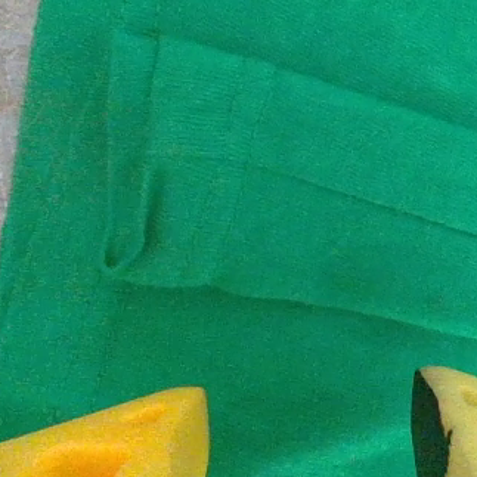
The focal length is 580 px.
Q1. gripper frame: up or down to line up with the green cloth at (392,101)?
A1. Up

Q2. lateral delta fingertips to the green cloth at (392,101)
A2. Right by 0.016 m

